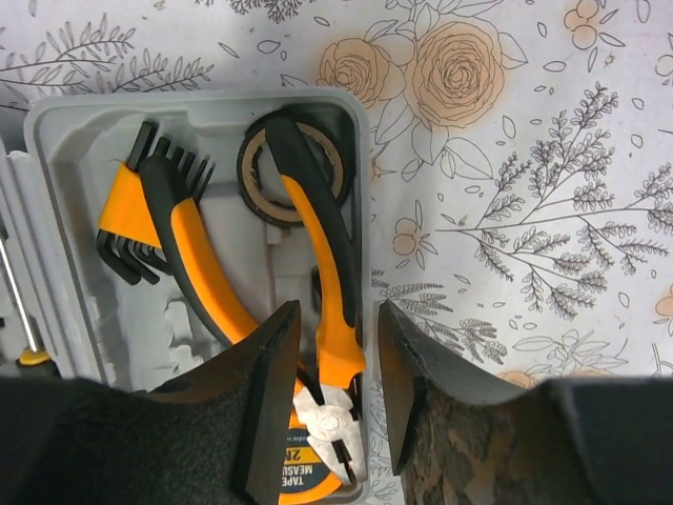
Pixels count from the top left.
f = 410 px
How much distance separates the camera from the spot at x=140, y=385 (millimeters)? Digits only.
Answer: 197
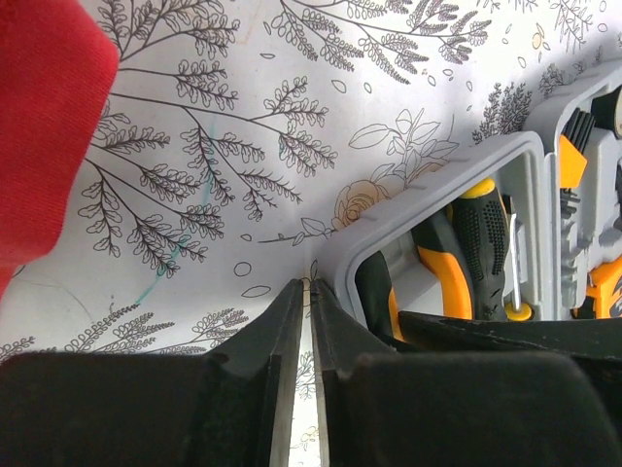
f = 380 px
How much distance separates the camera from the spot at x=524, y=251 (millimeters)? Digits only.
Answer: 202
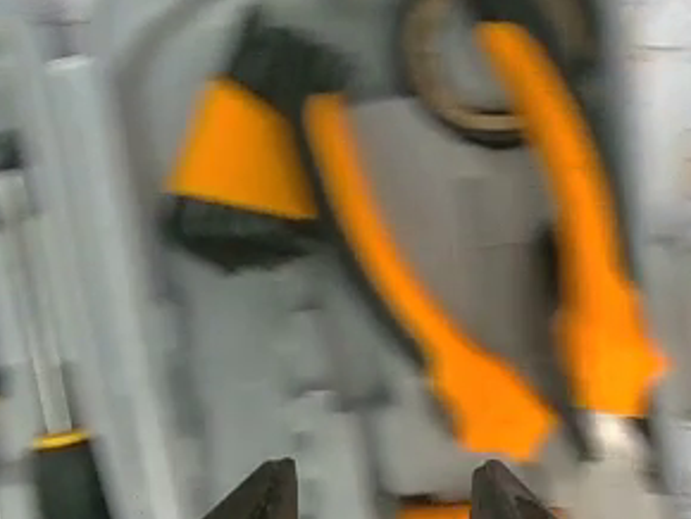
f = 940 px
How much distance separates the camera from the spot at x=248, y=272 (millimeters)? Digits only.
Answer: 230
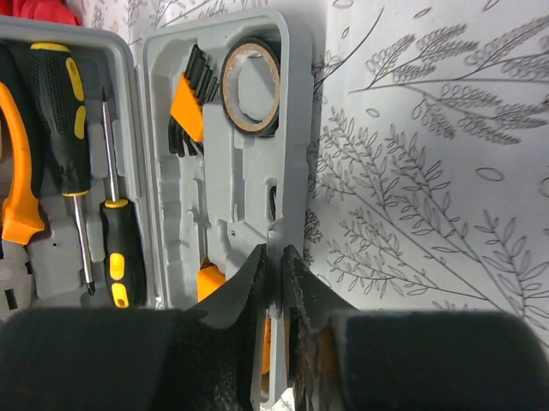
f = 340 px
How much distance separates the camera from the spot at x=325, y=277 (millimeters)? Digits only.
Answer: 167
